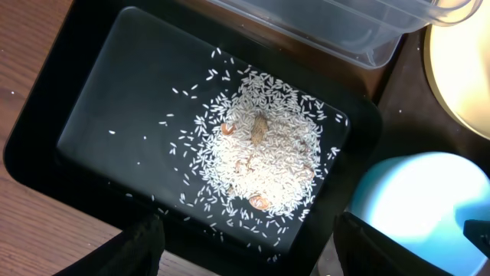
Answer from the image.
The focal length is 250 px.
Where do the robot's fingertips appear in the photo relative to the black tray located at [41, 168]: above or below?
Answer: below
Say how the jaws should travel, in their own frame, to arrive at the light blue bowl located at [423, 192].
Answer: 14.8 centimetres to the right / 5.9 centimetres down / 9.5 centimetres forward
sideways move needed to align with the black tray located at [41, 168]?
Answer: 18.5 centimetres to the left
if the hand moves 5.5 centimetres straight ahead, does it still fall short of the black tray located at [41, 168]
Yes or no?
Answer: yes
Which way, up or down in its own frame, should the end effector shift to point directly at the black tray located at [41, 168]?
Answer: down
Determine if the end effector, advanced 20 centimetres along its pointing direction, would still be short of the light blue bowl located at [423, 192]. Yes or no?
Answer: no
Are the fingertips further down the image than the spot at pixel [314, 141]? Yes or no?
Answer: yes
